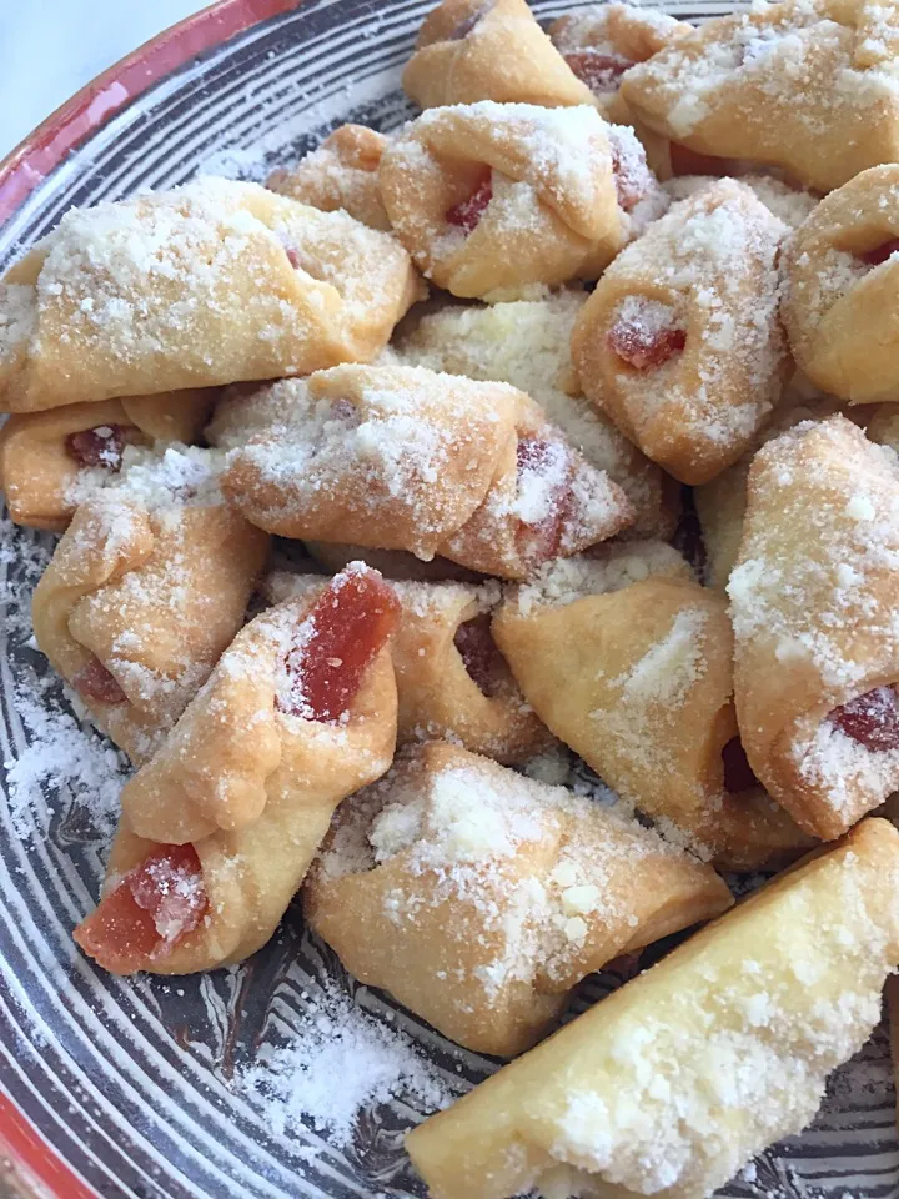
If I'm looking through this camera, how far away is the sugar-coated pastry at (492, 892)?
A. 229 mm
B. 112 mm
A
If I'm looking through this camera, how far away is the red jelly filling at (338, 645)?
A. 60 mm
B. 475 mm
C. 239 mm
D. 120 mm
C
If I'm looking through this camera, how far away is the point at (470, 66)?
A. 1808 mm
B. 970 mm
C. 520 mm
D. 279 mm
D
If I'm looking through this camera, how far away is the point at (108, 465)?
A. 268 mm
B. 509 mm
A
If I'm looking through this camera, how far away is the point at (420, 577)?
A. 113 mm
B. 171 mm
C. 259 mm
C
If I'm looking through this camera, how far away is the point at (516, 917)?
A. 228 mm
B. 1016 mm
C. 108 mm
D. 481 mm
A
